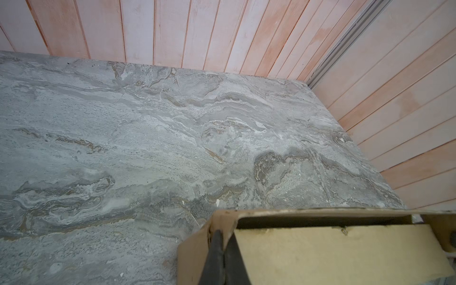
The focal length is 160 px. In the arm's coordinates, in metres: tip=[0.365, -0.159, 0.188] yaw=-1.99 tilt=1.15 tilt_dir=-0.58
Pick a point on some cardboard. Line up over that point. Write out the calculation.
Cardboard: pixel (227, 220)
Going straight down, the gripper lands at: (221, 239)
Offset right in the image ~ -0.003 m
Offset up in the image ~ 0.005 m
Image right, in the arm's axes = (cos(yaw), sin(yaw)) = (cos(-1.99), sin(-1.99)) = (-0.407, -0.913)
Image up, in the arm's axes = (-sin(yaw), cos(yaw)) = (0.913, -0.407)
Move = offset right * image right + offset up * image up = -0.003 * (-0.407, -0.913) + 0.005 * (0.913, -0.407) = (0.006, 0.001) m
New position = tip + move = (0.365, -0.159) + (0.006, 0.001) = (0.371, -0.158) m
Length of the move = sqrt(0.006**2 + 0.001**2) = 0.006 m
Lined up already (within 0.02 m)? 0.006 < 0.02, so yes
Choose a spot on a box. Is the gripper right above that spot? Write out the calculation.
Box: pixel (328, 245)
Going straight down, the gripper lands at: (221, 239)
Offset right in the image ~ 0.090 m
Offset up in the image ~ 0.000 m
Image right, in the arm's axes = (cos(yaw), sin(yaw)) = (cos(-1.99), sin(-1.99)) = (-0.407, -0.913)
Image up, in the arm's axes = (-sin(yaw), cos(yaw)) = (0.913, -0.407)
Move = offset right * image right + offset up * image up = 0.090 * (-0.407, -0.913) + 0.000 * (0.913, -0.407) = (-0.037, -0.082) m
New position = tip + move = (0.365, -0.159) + (-0.037, -0.082) = (0.328, -0.241) m
Length of the move = sqrt((-0.037)**2 + (-0.082)**2) = 0.090 m
Lined up (within 0.02 m)? 0.090 >= 0.02, so no
